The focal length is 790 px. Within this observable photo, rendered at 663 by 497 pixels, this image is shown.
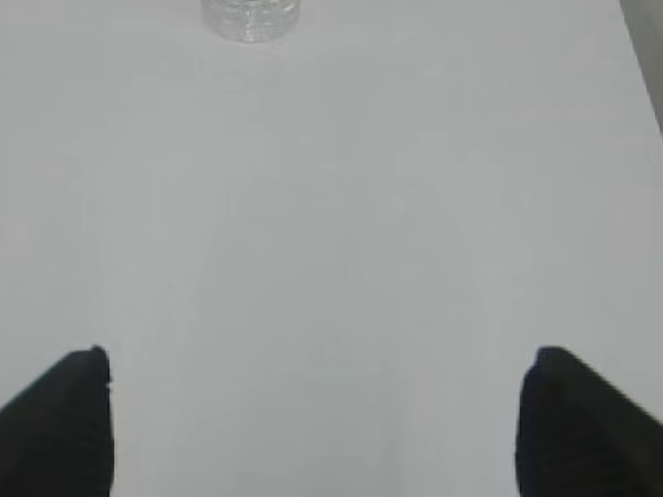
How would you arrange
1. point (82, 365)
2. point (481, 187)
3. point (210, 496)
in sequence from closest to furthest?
point (82, 365)
point (210, 496)
point (481, 187)

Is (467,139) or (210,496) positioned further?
(467,139)

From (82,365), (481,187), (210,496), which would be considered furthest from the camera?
(481,187)

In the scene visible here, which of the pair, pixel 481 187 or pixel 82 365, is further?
pixel 481 187

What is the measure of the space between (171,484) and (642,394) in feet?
0.702

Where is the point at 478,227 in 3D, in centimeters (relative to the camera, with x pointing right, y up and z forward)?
(7.8, 1.1, 41.9)

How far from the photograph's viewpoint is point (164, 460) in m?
0.335

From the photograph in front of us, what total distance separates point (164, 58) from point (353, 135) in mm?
129

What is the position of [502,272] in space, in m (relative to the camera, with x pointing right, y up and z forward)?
(0.087, -0.012, 0.403)

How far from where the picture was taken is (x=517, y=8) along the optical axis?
1.745ft

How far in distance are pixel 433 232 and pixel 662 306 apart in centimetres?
11.7

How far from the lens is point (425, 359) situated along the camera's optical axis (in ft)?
1.217

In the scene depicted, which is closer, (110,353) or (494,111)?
(110,353)

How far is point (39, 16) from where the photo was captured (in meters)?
0.494

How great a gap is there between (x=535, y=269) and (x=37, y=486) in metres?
0.345

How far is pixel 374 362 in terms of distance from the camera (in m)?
0.368

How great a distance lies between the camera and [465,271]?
0.402m

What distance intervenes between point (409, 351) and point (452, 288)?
43 mm

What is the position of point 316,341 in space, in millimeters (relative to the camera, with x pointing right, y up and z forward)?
(-7, -44, 372)

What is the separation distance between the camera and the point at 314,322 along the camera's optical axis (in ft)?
1.240

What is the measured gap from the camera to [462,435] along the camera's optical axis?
351mm

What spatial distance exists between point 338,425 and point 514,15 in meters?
0.318

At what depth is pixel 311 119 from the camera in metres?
0.457
